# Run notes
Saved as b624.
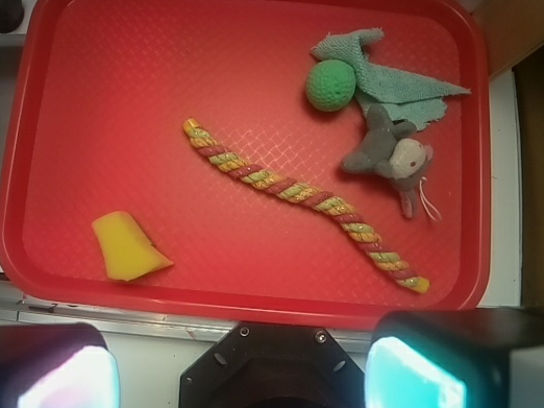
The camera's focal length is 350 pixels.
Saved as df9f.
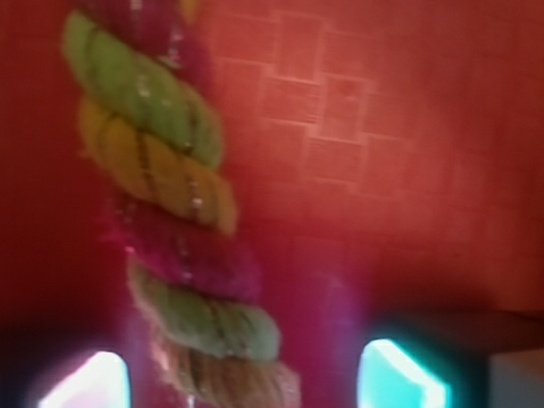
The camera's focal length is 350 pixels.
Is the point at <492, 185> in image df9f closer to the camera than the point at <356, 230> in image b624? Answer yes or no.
Yes
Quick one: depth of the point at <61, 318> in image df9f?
Around 5.6 cm
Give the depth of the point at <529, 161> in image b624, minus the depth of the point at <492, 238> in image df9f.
24.3 cm
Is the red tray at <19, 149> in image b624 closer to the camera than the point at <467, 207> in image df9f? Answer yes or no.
No
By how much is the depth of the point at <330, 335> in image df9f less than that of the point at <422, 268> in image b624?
23.0 cm
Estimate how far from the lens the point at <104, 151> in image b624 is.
Around 28.9 cm
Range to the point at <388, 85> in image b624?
Around 30.3 cm
